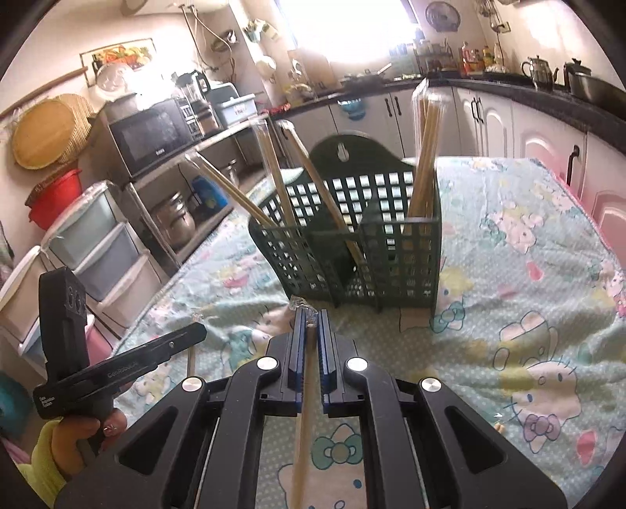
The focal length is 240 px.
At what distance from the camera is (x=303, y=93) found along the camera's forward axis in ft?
5.439

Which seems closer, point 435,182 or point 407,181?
point 435,182

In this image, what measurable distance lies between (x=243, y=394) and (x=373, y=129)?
1.650 m

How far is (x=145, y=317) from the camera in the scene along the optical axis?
0.373 m

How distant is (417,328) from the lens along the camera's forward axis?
0.207m

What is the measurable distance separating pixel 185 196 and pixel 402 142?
144.2cm

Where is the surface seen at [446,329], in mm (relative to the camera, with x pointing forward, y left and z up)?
(193, -127, -67)

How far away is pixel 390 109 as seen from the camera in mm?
1253

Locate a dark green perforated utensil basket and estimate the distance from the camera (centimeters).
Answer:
[352,250], 20.9 centimeters

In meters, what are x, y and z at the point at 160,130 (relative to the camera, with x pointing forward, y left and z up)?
(0.794, 0.663, 0.559)

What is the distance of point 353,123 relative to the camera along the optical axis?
1.401m

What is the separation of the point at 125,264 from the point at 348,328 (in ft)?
2.955

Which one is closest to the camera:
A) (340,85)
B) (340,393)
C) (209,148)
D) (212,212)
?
(340,393)

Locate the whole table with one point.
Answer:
(527, 243)

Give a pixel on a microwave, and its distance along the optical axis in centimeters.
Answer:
(153, 135), 76.6 centimeters

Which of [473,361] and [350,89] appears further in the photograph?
[350,89]

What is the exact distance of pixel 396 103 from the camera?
3.978ft

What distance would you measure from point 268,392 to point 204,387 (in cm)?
2.1

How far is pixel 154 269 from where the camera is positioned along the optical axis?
0.852 meters

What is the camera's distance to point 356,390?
6.9 cm
